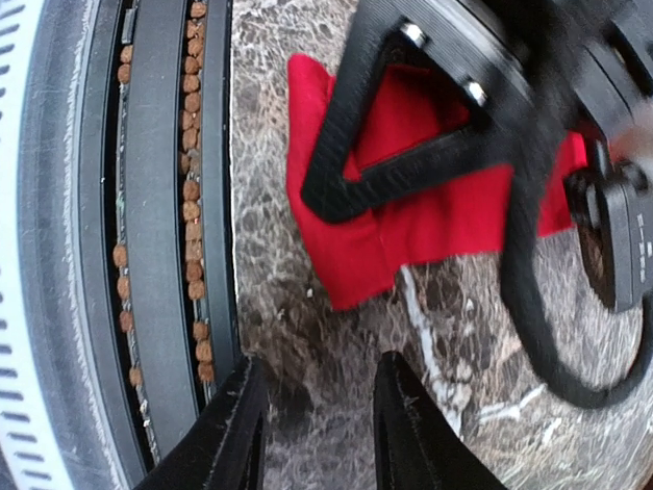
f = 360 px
<question>What is the depth separation between pixel <254, 301> and pixel <478, 406>, the farther of the two?</question>
<answer>Pixel <478, 406> is more remote from the camera than pixel <254, 301> by 1.0 inches.</answer>
<question>Estimate the distance that separates pixel <626, 185> and pixel <612, 243>.</question>
<answer>Pixel <626, 185> and pixel <612, 243> are 0.7 inches apart.</answer>
<question>Estimate depth: pixel <626, 185>.</question>
<answer>The camera is separated from pixel <626, 185> by 3.2 inches.</answer>
<question>Given pixel <612, 243> and pixel <296, 444>, return the one closer to the camera.</question>
<answer>Of pixel <612, 243> and pixel <296, 444>, nearest the camera position is pixel <612, 243>.</answer>
